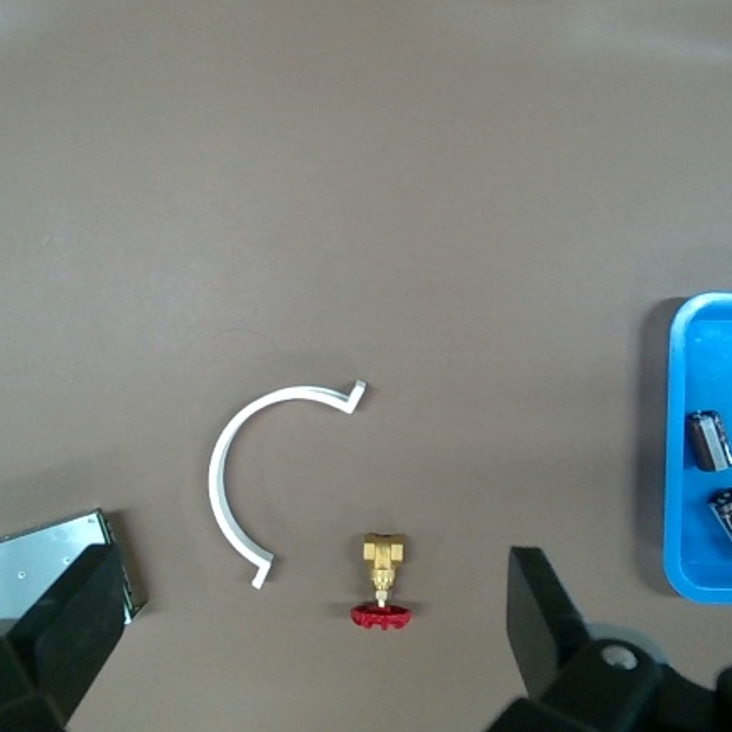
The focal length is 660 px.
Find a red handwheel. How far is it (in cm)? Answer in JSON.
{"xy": [382, 616], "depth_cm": 54.9}
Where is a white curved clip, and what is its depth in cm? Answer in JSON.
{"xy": [218, 481], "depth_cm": 56.9}
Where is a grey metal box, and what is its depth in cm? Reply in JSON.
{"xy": [32, 559], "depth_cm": 55.2}
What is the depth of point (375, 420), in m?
0.583
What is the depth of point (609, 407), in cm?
57.8
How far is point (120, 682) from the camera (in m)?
0.590
